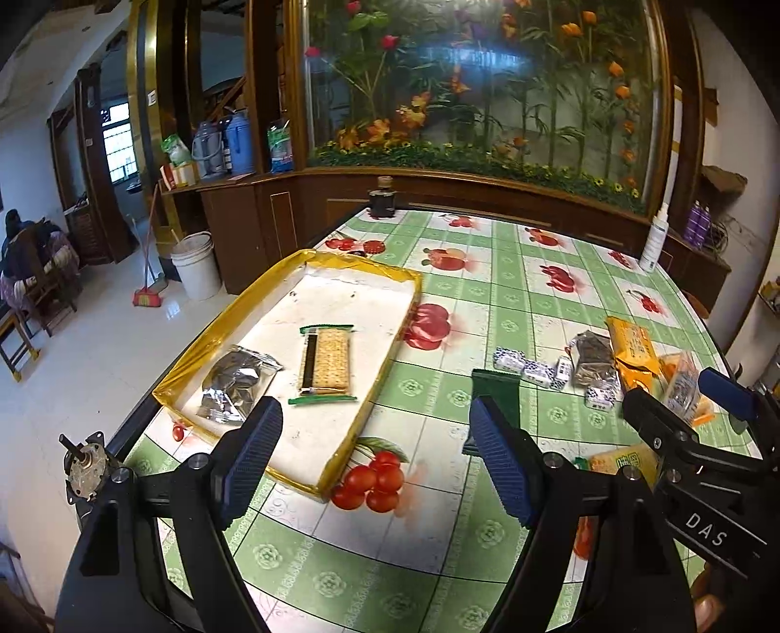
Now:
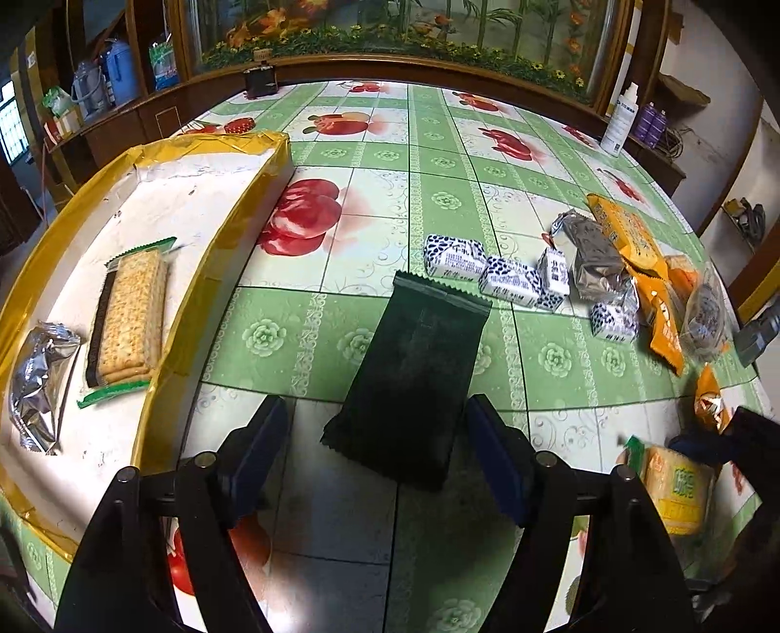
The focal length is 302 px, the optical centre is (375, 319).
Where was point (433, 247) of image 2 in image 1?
[498, 353]
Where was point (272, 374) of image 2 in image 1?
[415, 404]
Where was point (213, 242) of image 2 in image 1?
[393, 339]
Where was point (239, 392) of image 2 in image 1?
[396, 410]
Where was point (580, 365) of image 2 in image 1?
[572, 419]
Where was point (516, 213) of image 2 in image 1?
[551, 334]
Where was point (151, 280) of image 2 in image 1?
[345, 346]
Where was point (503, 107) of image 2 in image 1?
[562, 241]
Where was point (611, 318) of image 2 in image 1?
[595, 394]
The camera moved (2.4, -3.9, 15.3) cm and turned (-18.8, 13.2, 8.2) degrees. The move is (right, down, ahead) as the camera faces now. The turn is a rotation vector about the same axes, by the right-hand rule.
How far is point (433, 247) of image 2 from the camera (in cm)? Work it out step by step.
Match in image 1: (498, 353)
Lens distortion: too large to triangulate
Depth ≈ 15.9 cm
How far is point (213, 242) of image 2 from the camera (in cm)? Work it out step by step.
Match in image 1: (393, 339)
Lens distortion: too large to triangulate
Depth ≈ 11.9 cm
